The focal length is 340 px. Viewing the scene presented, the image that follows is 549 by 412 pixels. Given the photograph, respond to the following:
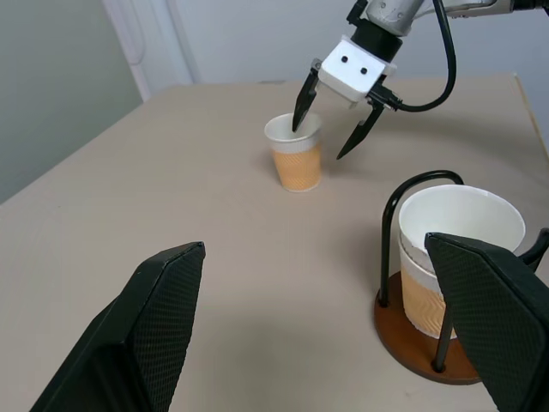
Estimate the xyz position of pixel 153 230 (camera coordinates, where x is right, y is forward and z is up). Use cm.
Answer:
(-15.0, 41.7, -2.9)

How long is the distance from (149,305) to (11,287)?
42.1cm

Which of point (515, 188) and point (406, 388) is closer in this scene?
point (406, 388)

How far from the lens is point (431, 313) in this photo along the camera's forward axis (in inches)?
9.49

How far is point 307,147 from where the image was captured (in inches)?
15.33

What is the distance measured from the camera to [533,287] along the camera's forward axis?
66 millimetres

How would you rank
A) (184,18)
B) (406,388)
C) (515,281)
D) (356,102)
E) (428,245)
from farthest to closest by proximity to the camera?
(184,18) > (356,102) > (406,388) > (428,245) > (515,281)

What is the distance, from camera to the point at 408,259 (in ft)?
0.742

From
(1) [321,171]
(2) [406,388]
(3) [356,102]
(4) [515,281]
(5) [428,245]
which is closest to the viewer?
(4) [515,281]

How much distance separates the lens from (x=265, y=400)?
248mm

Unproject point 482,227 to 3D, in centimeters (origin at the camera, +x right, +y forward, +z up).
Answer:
(14.2, 22.9, -1.3)

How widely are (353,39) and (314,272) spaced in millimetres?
227

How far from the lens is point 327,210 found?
0.401 meters

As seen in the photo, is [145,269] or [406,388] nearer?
[145,269]

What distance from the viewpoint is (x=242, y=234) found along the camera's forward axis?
1.288ft

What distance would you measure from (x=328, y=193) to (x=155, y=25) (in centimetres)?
70.5

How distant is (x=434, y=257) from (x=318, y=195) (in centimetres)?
32.6

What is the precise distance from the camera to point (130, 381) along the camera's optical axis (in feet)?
0.201

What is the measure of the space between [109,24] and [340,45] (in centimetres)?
78.2

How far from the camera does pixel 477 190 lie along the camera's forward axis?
23.4 cm

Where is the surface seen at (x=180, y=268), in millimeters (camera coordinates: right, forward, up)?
(-23, 84, -15)
